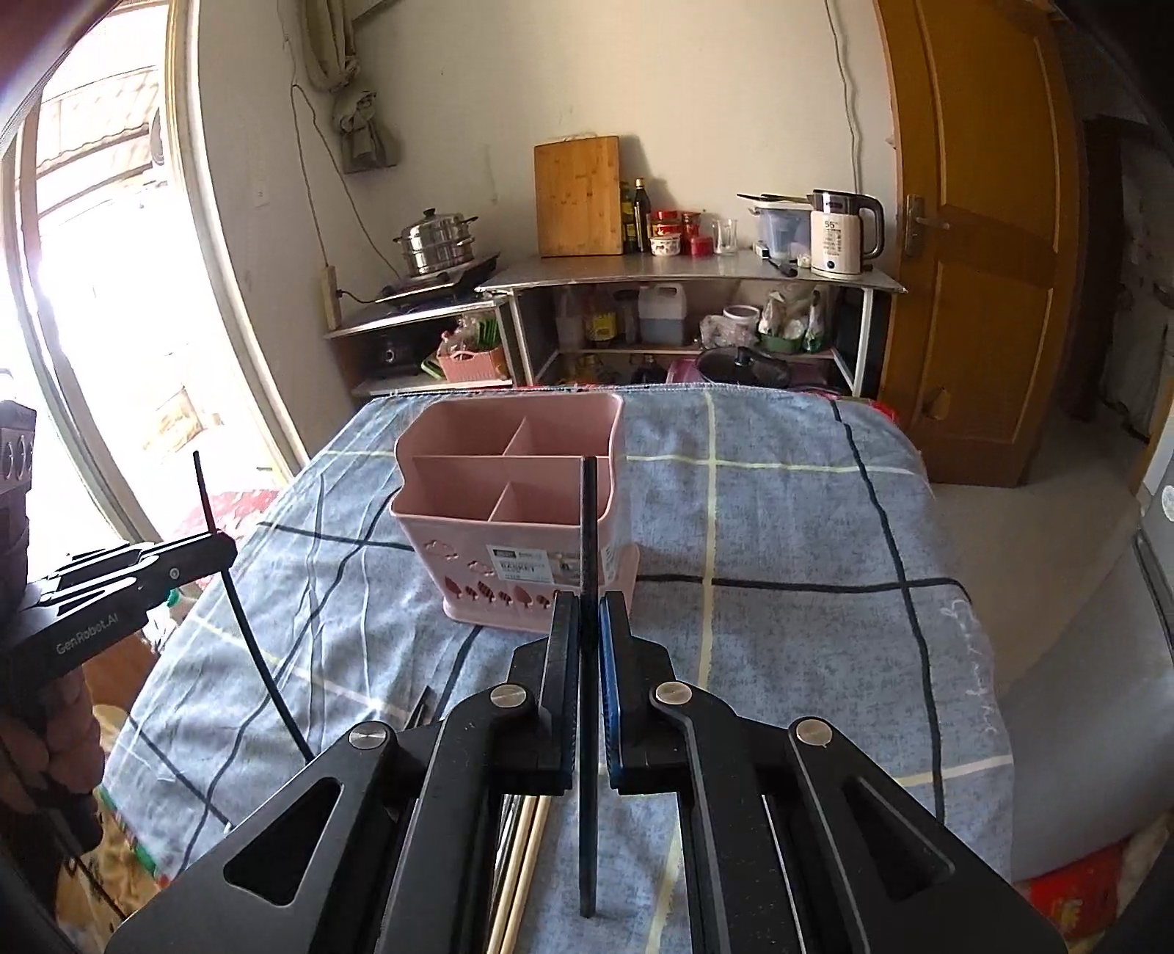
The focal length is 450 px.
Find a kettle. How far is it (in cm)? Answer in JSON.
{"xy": [837, 227], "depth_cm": 85.2}
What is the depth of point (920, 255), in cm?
87.6
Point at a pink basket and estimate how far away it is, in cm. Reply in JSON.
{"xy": [515, 528], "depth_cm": 25.3}
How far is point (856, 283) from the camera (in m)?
0.902
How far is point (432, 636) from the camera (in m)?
0.322
